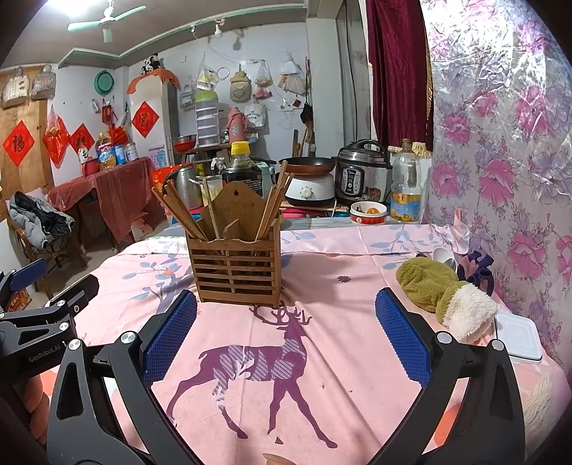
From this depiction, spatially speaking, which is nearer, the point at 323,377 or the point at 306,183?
the point at 323,377

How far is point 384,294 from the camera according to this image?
0.327ft

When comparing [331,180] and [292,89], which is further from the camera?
[292,89]

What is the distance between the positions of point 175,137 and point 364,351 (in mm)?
2688

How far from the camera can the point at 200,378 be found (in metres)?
0.204

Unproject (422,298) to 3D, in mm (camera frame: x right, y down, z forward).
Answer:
(207, 106, 279)

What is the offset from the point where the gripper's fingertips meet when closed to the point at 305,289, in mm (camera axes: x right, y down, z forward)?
(33, 71, 250)

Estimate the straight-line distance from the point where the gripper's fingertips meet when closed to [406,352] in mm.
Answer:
77

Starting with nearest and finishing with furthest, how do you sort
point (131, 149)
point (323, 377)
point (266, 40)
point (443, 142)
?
1. point (323, 377)
2. point (443, 142)
3. point (131, 149)
4. point (266, 40)

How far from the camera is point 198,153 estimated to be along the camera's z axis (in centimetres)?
208.2

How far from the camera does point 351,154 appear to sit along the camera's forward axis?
0.869 meters

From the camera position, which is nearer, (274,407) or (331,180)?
(274,407)

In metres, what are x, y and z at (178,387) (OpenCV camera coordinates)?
(-0.127, 0.186, 0.186)

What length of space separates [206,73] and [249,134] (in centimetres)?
99.0

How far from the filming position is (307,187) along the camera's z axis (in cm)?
87.9

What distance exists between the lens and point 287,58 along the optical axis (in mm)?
1866

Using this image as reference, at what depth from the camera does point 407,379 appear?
181 mm

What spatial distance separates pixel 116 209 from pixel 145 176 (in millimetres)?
518

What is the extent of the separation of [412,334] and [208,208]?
14.02 inches

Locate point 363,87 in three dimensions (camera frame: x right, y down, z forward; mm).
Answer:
(788, -1462, 1838)

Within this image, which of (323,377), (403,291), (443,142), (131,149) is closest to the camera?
(323,377)

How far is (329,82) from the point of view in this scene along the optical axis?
183.6cm

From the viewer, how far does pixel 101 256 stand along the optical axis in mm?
1524

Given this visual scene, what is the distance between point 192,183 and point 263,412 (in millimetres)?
1028

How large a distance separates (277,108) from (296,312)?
91.55 inches

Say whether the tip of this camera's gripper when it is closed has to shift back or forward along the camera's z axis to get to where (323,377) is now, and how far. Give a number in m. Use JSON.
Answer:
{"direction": "forward", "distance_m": 0.076}

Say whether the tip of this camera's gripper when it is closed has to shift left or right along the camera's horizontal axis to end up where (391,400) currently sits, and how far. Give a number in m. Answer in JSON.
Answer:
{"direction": "right", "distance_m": 0.110}
